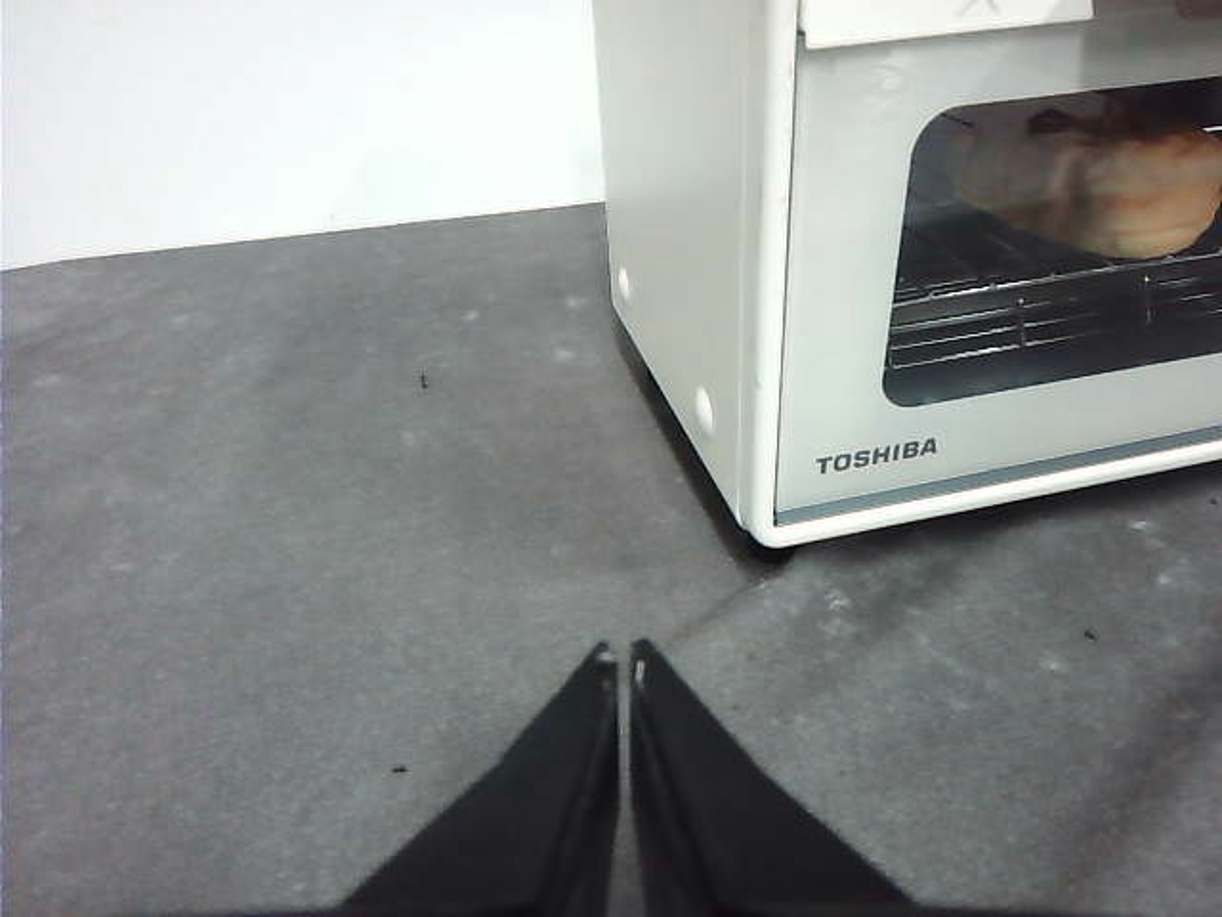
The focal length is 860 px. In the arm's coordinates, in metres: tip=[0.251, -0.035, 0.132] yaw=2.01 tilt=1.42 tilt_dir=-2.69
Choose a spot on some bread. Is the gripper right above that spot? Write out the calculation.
Bread: pixel (1100, 190)
Spot straight below the gripper: below the image
Gap right in the image ≈ 0.156 m
Gap up in the image ≈ 0.188 m
Image right, in the arm's axes = (cos(yaw), sin(yaw)) = (cos(2.01), sin(2.01)) = (-0.425, 0.905)
Image up, in the arm's axes = (-sin(yaw), cos(yaw)) = (-0.905, -0.425)
Move = gap right × image right + gap up × image up = 0.156 × (-0.425, 0.905) + 0.188 × (-0.905, -0.425) = (-0.236, 0.061) m
Goal = tip + move = (0.251, -0.035) + (-0.236, 0.061) = (0.015, 0.026) m
Distance to move = √((-0.236)² + 0.061²) = 0.244 m
Lined up (within 0.02 m)? 0.244 ≥ 0.02, so no
